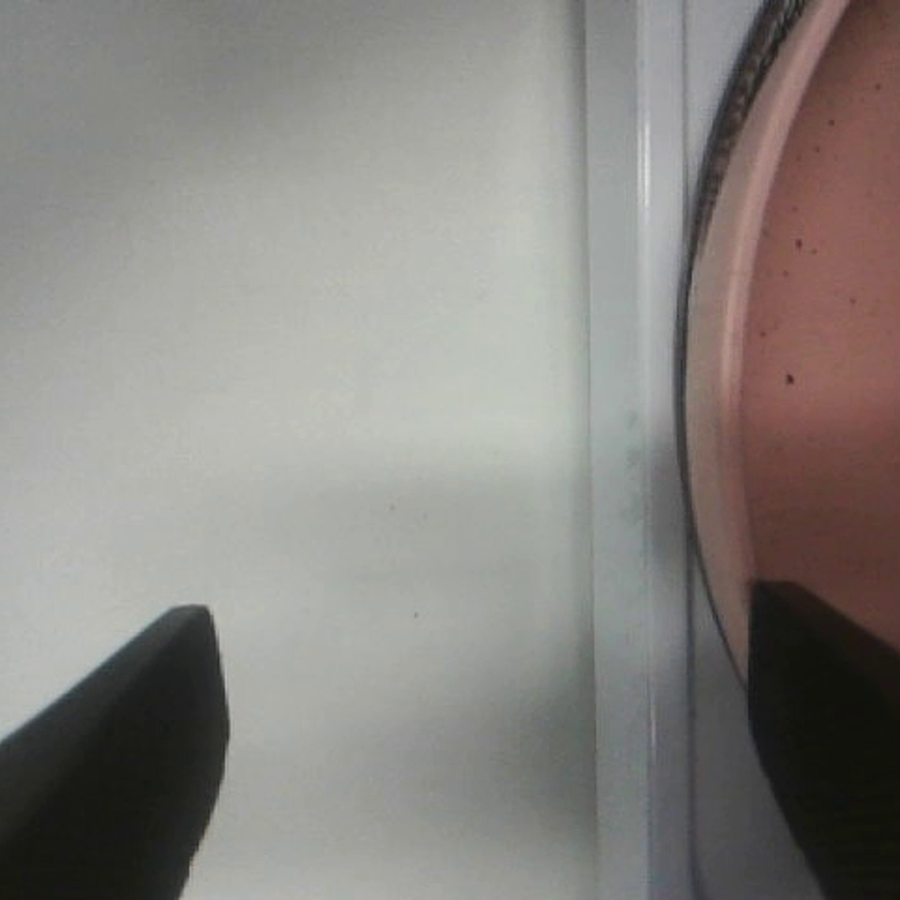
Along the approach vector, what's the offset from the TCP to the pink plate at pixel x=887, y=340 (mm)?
About 55 mm along the axis.
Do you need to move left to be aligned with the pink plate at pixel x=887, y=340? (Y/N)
N
